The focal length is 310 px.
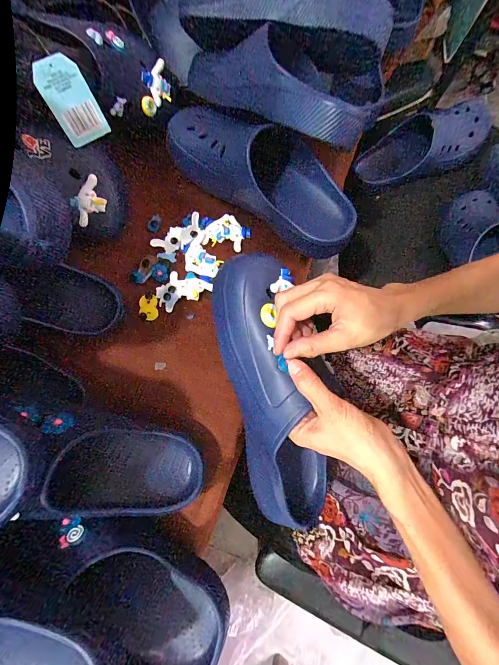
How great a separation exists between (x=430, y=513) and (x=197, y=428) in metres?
0.252

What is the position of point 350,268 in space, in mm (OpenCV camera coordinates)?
(259, -164, 801)

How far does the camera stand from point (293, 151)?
41.4 centimetres

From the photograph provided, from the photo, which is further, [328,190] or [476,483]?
[328,190]

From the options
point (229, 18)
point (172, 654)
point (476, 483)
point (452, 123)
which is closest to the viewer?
point (476, 483)

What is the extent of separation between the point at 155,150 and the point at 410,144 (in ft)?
1.737

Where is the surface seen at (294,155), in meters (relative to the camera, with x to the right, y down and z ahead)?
(0.060, -0.235, 0.417)

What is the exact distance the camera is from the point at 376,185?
0.705 metres

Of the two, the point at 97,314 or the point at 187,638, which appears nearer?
the point at 187,638

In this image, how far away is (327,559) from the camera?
407 mm

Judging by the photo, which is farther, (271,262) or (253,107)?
(253,107)

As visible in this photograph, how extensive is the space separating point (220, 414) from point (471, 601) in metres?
0.281

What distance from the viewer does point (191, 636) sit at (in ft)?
1.015

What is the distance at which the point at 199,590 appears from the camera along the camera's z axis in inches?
12.12

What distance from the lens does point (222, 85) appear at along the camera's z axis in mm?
425

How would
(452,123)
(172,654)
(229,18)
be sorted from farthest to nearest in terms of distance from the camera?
1. (452,123)
2. (229,18)
3. (172,654)

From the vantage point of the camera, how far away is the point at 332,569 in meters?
0.401

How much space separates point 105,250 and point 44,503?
12.13 inches

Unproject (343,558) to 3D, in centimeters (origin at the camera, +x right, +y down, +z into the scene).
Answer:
(12.0, 28.8, 40.0)

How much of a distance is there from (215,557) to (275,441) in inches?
30.95

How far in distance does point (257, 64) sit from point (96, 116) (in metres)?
0.203

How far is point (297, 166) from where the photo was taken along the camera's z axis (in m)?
0.424

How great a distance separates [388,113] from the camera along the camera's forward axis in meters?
0.797
